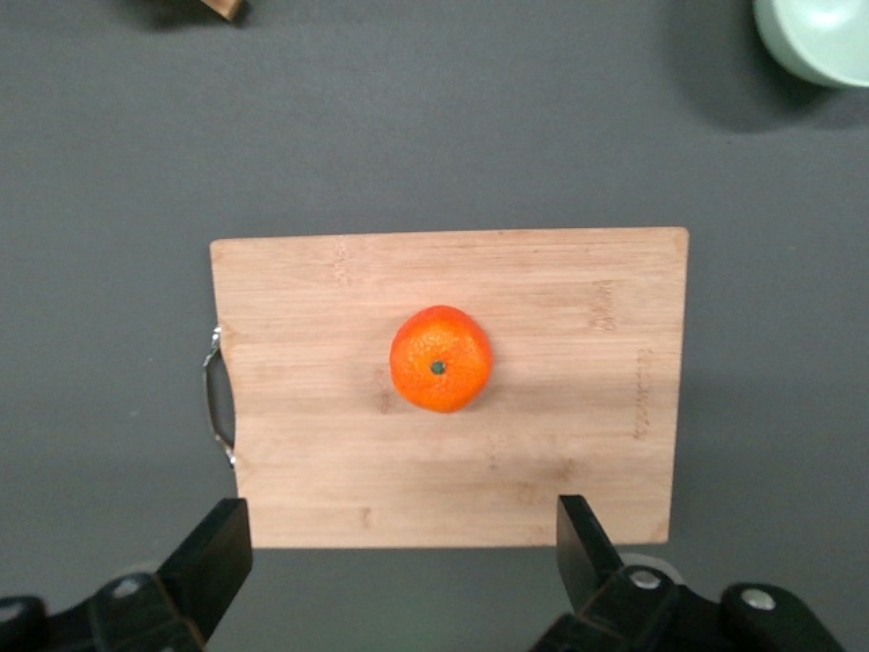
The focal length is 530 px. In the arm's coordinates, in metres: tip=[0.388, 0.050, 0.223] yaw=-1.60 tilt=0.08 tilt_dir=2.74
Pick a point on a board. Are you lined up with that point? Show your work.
Board: pixel (326, 435)
Where the gripper would land: (430, 388)
Error right in the picture ~ -0.081 m
Error up in the picture ~ -0.051 m
Picture right, in the arm's axes = (cos(yaw), sin(yaw)) = (cos(-1.60), sin(-1.60)) = (-0.029, -1.000)
Picture up, in the arm's axes = (-sin(yaw), cos(yaw)) = (1.000, -0.029)
Move = error right * picture right + error up * picture up = -0.081 * (-0.029, -1.000) + (-0.051) * (1.000, -0.029) = (-0.049, 0.082) m
Target = tip + move = (0.388, 0.050) + (-0.049, 0.082) = (0.339, 0.132) m
Distance to move = sqrt((-0.049)**2 + 0.082**2) = 0.096 m
Lined up (within 0.02 m)? 0.096 >= 0.02, so no
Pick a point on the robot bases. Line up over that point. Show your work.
Robot bases: pixel (201, 576)
Where the gripper would land: (430, 388)
Error right in the picture ~ -0.042 m
Error up in the picture ~ 0.014 m (as if seen from straight overhead; perspective puts the point's pixel below the landing spot)
Picture right, in the arm's axes = (cos(yaw), sin(yaw)) = (cos(-1.60), sin(-1.60)) = (-0.029, -1.000)
Picture up, in the arm's axes = (-sin(yaw), cos(yaw)) = (1.000, -0.029)
Move = error right * picture right + error up * picture up = -0.042 * (-0.029, -1.000) + 0.014 * (1.000, -0.029) = (0.015, 0.042) m
Target = tip + move = (0.388, 0.050) + (0.015, 0.042) = (0.403, 0.092) m
Distance to move = sqrt(0.015**2 + 0.042**2) = 0.045 m
Lined up before moving (within 0.02 m)? 0.045 >= 0.02, so no
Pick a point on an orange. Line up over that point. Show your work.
Orange: pixel (440, 359)
Where the gripper would land: (430, 388)
Error right in the picture ~ 0.007 m
Error up in the picture ~ 0.017 m
Picture right, in the arm's axes = (cos(yaw), sin(yaw)) = (cos(-1.60), sin(-1.60)) = (-0.029, -1.000)
Picture up, in the arm's axes = (-sin(yaw), cos(yaw)) = (1.000, -0.029)
Move = error right * picture right + error up * picture up = 0.007 * (-0.029, -1.000) + 0.017 * (1.000, -0.029) = (0.017, -0.007) m
Target = tip + move = (0.388, 0.050) + (0.017, -0.007) = (0.405, 0.043) m
Distance to move = sqrt(0.017**2 + (-0.007)**2) = 0.018 m
Lined up before moving (within 0.02 m)? 0.018 < 0.02, so yes
